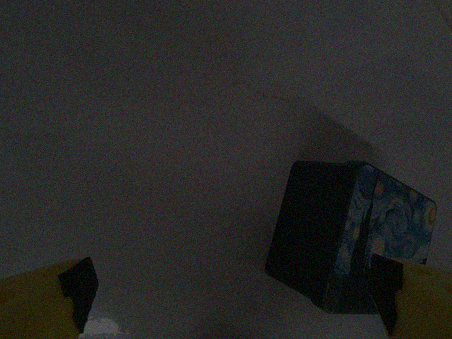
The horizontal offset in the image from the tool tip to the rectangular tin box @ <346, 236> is 0.095 m right.
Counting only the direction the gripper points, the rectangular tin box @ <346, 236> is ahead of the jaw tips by 0.110 m.
